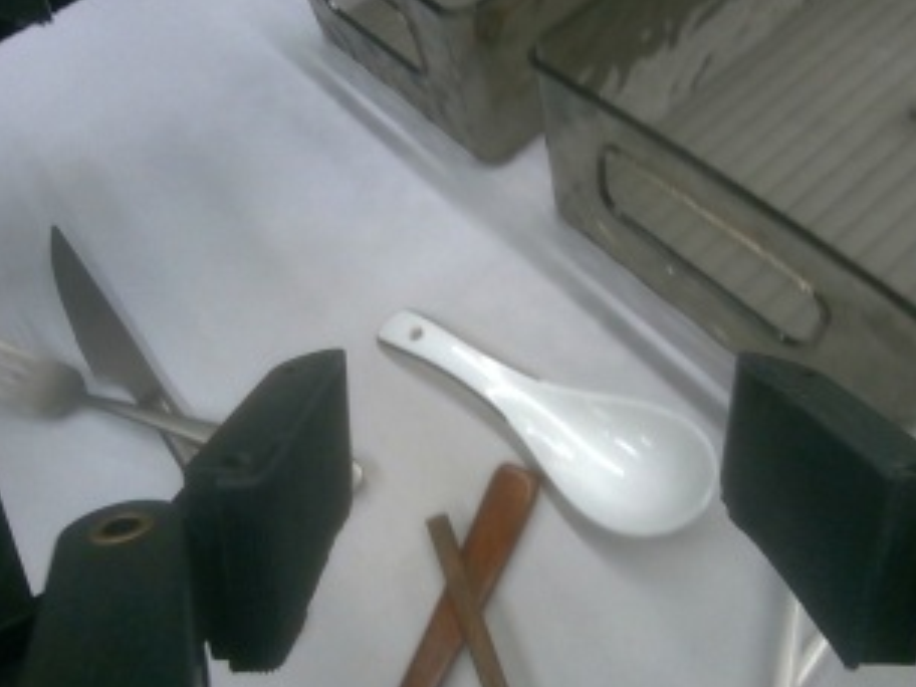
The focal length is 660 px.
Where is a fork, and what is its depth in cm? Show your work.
Position in the image: (34, 384)
Edge pixels: (53, 418), (72, 367)
Size in the image = √((72 - 53)² + (418 - 367)²) = 54 px
Actual size ≈ 2.2 cm
Depth = focal length × actual size / size in the image = 660 × 2.2 / 54 = 26.9 cm
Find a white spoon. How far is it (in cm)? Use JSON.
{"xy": [628, 462], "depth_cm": 20.5}
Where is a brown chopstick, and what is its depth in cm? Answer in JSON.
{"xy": [507, 504], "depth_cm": 20.9}
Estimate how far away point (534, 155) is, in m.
0.285
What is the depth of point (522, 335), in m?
0.245
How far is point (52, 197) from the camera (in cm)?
33.0
